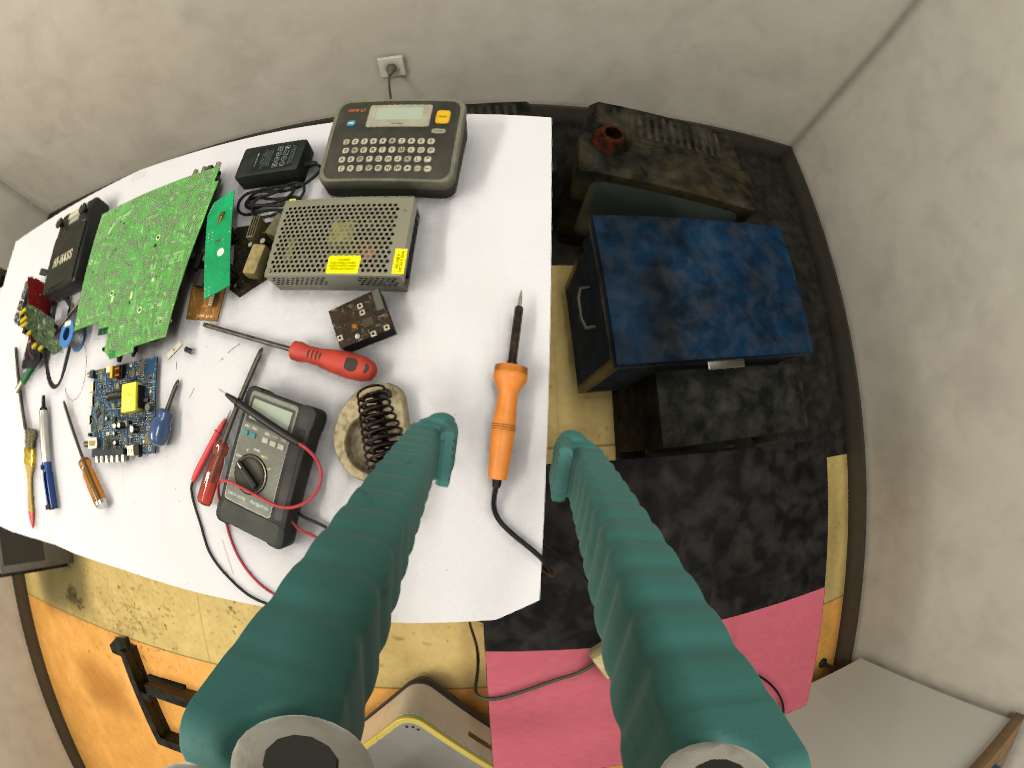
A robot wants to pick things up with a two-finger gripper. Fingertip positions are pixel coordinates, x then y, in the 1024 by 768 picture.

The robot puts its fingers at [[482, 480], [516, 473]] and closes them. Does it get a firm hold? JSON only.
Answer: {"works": true}

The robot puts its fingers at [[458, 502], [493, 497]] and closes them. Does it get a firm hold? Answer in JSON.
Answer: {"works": false, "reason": "finger_hits_object"}

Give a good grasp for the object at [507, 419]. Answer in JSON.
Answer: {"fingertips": [[477, 472], [520, 468]]}

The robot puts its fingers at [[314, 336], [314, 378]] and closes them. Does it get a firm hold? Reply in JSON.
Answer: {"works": true}

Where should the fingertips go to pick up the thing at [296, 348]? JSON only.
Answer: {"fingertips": [[326, 337], [340, 391]]}

